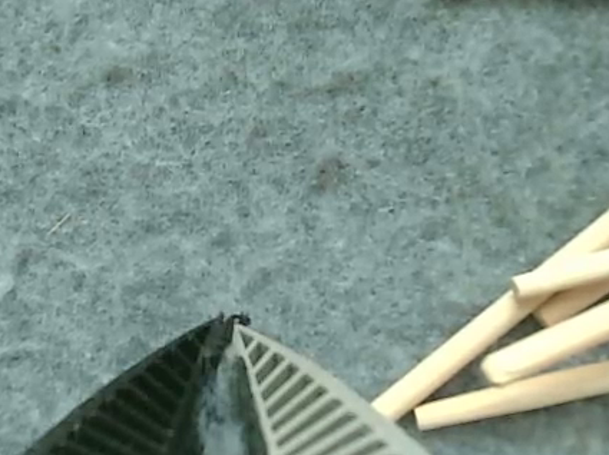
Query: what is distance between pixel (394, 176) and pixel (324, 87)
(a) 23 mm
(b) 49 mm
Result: a
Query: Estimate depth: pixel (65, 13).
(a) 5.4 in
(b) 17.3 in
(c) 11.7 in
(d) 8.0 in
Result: a
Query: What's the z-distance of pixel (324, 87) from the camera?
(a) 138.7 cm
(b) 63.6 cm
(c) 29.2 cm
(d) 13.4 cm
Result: d
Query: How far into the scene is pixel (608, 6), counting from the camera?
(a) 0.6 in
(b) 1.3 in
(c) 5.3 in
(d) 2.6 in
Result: c
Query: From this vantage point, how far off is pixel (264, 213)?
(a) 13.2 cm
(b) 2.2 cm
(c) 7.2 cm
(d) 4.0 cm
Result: a
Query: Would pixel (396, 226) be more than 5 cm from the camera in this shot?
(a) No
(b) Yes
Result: b
